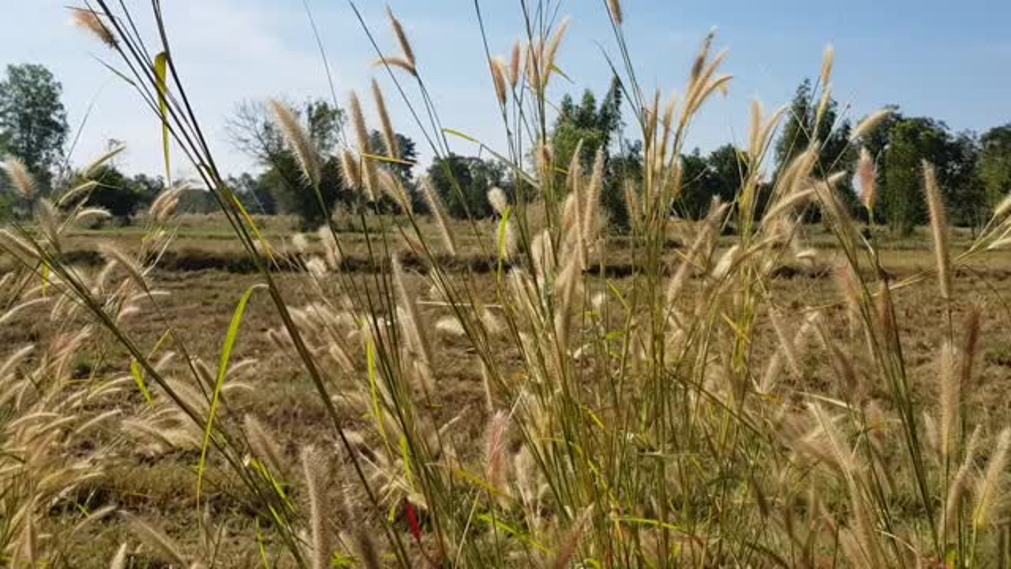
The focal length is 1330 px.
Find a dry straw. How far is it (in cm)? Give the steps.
Pixel: (939, 229)
Edges: (929, 163), (948, 299)
Apparent size = √((948 - 929)² + (299 - 163)²) = 137 px
Actual size ≈ 12.5 cm
Distance = focal length · actual size / apparent size = 1330 · 12.5 / 137 = 121.4 cm
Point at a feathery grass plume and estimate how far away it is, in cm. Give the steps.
Pixel: (413, 327)
Edges: (394, 255), (430, 392)
Apparent size = √((430 - 394)² + (392 - 255)²) = 142 px
Actual size ≈ 14.4 cm
Distance = focal length · actual size / apparent size = 1330 · 14.4 / 142 = 134.9 cm
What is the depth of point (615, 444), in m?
1.33
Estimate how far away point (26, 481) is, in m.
1.52
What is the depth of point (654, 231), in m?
1.37
